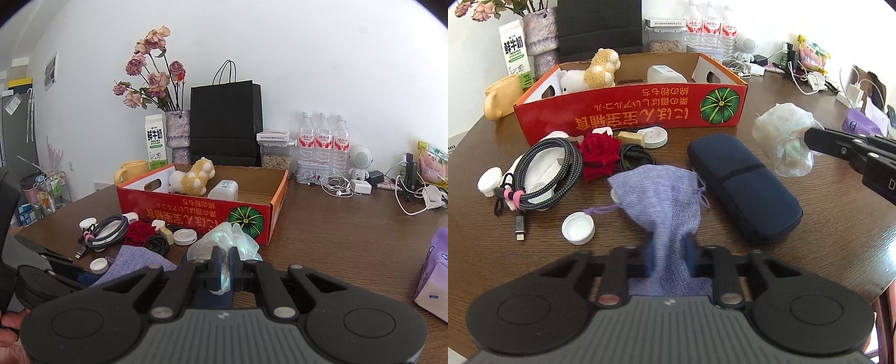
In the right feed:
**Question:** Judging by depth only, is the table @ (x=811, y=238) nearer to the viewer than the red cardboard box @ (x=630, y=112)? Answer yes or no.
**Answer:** yes

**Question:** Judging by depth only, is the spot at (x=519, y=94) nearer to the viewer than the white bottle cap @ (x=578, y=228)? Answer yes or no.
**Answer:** no

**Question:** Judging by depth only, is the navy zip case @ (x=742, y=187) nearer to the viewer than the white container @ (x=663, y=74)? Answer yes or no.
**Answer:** yes

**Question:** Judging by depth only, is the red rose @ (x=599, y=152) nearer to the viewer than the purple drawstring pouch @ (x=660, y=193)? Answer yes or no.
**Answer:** no

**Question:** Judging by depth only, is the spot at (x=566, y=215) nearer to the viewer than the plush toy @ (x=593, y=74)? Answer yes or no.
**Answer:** yes

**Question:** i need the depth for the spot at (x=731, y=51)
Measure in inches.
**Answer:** 23.7 in

